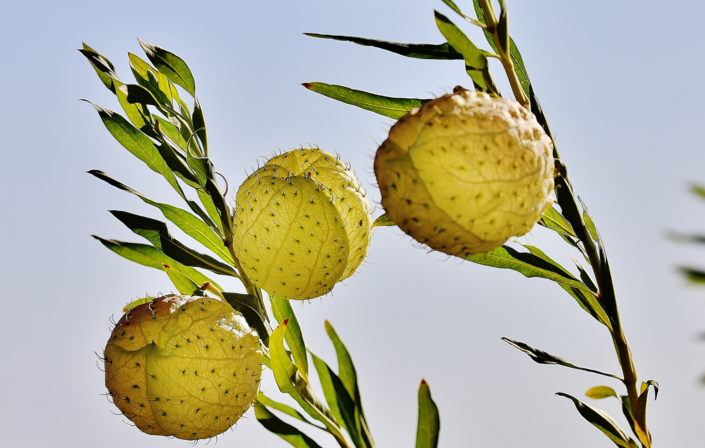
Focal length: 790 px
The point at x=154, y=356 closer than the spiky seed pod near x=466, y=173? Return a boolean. False
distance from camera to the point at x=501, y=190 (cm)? 24.9 centimetres
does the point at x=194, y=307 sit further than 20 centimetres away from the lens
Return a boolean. True
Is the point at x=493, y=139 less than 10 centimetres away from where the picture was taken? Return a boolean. False
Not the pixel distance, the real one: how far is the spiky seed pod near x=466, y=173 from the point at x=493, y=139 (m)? 0.015 metres
